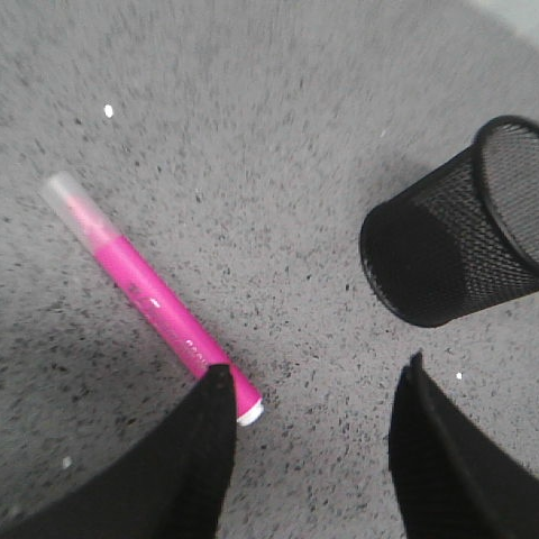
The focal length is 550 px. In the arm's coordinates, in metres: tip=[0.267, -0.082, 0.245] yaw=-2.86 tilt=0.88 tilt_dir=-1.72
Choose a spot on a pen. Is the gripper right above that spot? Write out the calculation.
Pen: at (145, 289)
Where the gripper would land: (153, 445)
Error right in the picture ≈ -0.016 m
Error up in the picture ≈ 0.060 m
Picture right, in the arm's axes = (cos(yaw), sin(yaw)) = (cos(-2.86), sin(-2.86)) = (-0.961, -0.278)
Picture up, in the arm's axes = (-sin(yaw), cos(yaw)) = (0.278, -0.961)
Move = error right × picture right + error up × picture up = -0.016 × (-0.961, -0.278) + 0.060 × (0.278, -0.961) = (0.032, -0.053) m
Target = tip + move = (0.267, -0.082) + (0.032, -0.053) = (0.299, -0.135) m
Distance to move = √(0.032² + (-0.053)²) = 0.062 m
Lined up (within 0.02 m)? 0.062 ≥ 0.02, so no
